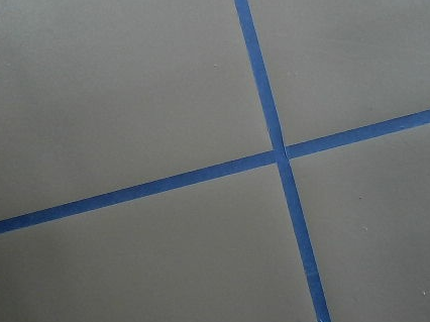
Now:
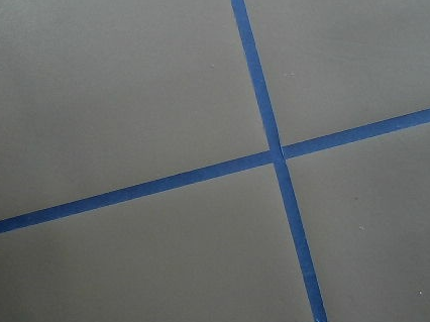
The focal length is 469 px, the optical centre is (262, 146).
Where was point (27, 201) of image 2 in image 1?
[30, 201]
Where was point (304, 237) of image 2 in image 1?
[307, 238]
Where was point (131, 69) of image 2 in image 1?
[134, 68]
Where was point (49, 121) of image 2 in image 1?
[52, 121]
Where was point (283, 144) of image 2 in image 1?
[286, 144]
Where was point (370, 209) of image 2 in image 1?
[374, 209]
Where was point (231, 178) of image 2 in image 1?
[234, 178]
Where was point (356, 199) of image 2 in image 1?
[360, 199]
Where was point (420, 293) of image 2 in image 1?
[424, 294]
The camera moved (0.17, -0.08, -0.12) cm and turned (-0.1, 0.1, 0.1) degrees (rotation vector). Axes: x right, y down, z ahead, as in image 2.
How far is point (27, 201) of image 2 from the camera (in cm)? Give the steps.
In image 1: (30, 201)
Lens distortion: small
With the camera's turn undone = (30, 201) rotated by (0.1, -0.1, -0.1) degrees = (29, 201)
Disparity in x = 29 − 27 = 2 px, too small to triangulate
Depth by eye ≈ 35.7 cm
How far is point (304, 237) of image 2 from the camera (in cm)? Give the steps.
In image 1: (307, 238)
Lens distortion: small
With the camera's turn undone = (307, 238) rotated by (0.1, -0.1, -0.1) degrees = (306, 237)
Disparity in x = 306 − 304 = 2 px, too small to triangulate
Depth by eye ≈ 34.4 cm
